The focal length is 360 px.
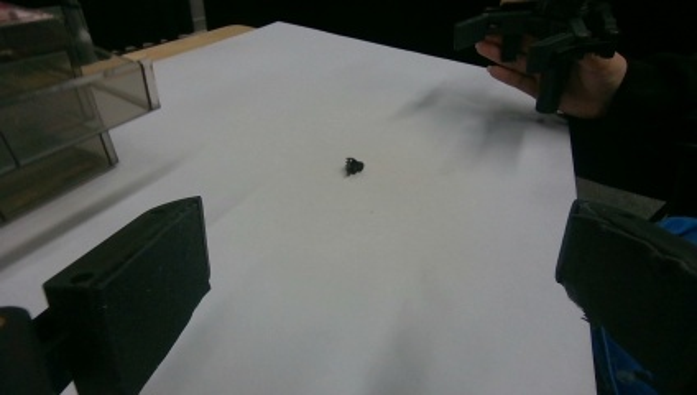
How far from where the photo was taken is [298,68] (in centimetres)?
48.6

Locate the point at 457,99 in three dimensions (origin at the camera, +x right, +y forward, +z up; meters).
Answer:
(0.139, 0.452, 0.125)

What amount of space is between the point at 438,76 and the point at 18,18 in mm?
445

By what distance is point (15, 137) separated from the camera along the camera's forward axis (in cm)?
16.2

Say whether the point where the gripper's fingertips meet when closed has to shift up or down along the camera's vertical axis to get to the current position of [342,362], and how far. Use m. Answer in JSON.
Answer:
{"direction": "down", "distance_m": 0.073}

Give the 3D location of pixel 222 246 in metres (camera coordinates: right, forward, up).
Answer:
(-0.080, 0.226, -0.031)

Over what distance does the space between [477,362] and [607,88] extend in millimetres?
342

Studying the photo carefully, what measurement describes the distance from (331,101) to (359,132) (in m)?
0.076

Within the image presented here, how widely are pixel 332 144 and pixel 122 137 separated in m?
0.187

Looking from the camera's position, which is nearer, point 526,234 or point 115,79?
point 115,79

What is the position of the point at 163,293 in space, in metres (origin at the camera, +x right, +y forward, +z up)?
(-0.037, 0.071, -0.019)

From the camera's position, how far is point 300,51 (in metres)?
0.537

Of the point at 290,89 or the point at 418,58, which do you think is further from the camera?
the point at 418,58

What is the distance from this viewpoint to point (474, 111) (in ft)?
1.411

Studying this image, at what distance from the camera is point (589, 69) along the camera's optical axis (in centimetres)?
35.7

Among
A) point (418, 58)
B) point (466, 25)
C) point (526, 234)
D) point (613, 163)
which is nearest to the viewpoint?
point (526, 234)

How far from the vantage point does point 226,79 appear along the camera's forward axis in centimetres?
43.6

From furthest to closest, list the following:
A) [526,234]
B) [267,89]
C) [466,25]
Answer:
[267,89], [466,25], [526,234]

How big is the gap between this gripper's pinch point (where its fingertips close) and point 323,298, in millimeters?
104

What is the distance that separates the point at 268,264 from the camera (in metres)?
0.219

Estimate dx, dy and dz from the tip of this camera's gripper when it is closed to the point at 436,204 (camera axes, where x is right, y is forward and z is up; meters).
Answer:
(0.060, 0.168, 0.002)

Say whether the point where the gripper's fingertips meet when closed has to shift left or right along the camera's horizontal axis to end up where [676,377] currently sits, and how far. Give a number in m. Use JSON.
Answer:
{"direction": "right", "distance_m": 0.043}

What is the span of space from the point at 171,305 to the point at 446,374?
0.484 ft

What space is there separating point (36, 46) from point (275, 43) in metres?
0.382

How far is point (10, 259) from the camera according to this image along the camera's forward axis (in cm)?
20.1

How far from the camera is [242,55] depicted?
50.7cm

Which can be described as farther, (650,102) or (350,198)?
(650,102)
